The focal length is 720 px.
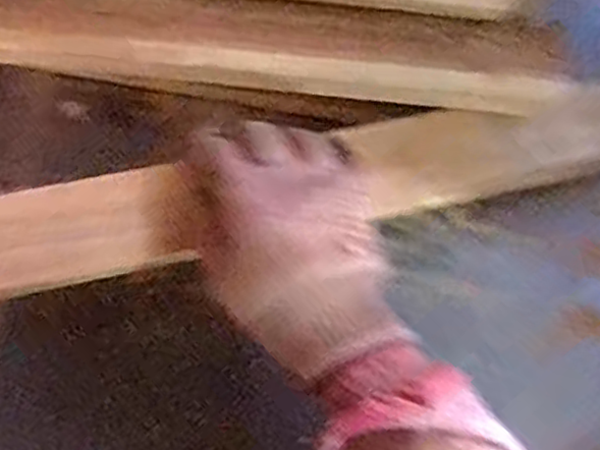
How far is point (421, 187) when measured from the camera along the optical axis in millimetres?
484

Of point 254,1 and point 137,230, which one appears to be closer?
point 137,230

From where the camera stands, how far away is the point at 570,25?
0.602m

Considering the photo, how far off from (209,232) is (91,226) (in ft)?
0.247

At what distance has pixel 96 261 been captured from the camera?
1.375 ft

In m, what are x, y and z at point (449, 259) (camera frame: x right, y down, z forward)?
(0.103, 0.024, 0.504)

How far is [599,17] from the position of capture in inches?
23.34

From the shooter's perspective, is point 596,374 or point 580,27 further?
point 580,27

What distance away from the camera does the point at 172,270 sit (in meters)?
0.428

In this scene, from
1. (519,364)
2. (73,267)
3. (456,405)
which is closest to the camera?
(456,405)

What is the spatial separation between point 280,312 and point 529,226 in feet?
0.764

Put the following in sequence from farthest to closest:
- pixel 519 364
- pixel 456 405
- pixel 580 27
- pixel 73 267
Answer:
pixel 580 27, pixel 519 364, pixel 73 267, pixel 456 405

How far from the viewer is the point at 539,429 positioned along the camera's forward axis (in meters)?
0.461

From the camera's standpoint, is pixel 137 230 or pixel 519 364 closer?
pixel 137 230

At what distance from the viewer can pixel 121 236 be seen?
0.426m

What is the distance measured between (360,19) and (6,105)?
0.959 meters

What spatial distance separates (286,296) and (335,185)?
71mm

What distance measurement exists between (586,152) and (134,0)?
0.327m

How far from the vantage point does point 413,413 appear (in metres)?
0.333

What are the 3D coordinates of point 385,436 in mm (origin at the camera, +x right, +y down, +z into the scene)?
(39, 98, 334)

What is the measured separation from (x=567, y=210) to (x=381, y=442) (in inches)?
10.69

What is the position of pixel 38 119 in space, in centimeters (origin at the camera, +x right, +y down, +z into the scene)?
(-47.8, -19.2, 129.8)

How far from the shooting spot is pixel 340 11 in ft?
1.649
